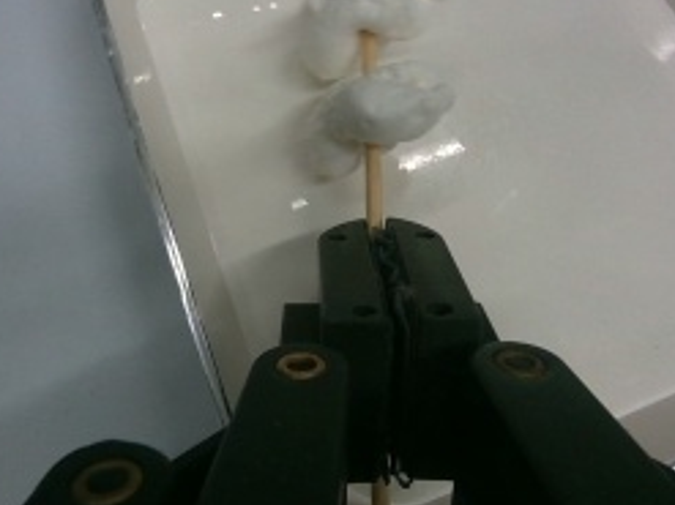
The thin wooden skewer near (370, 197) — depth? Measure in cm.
I'd say 10 centimeters.
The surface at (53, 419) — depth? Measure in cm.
I'd say 10 centimeters.
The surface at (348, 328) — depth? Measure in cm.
I'd say 8 centimeters.
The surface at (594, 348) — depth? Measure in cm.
I'd say 12 centimeters.
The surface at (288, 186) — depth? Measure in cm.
I'd say 12 centimeters.
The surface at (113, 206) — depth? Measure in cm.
I'd say 12 centimeters.
